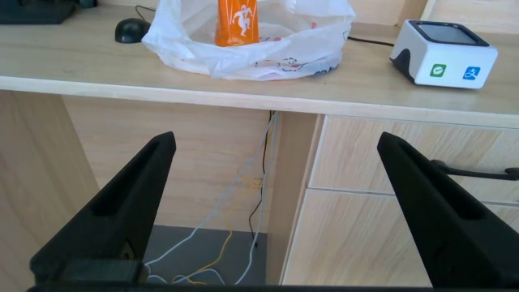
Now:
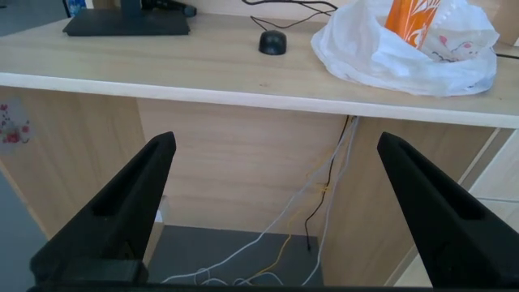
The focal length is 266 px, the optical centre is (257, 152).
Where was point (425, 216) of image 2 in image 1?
on the gripper
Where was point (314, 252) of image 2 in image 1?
[261, 249]
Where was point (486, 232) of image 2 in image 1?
on the gripper
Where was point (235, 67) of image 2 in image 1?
[69, 54]
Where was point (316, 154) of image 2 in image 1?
[247, 149]
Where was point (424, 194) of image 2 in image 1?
on the gripper
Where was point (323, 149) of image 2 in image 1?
[252, 144]
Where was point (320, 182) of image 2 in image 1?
[257, 178]
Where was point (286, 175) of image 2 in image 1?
[222, 170]
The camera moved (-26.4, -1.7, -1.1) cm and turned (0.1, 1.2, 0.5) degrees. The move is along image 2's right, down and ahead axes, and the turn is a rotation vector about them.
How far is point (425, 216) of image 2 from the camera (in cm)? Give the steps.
Match in image 1: it moves with the camera, so can't triangulate
Depth ~ 9.4 cm
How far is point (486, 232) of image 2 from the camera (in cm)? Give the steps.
Match in image 1: it moves with the camera, so can't triangulate
Depth ~ 7.6 cm
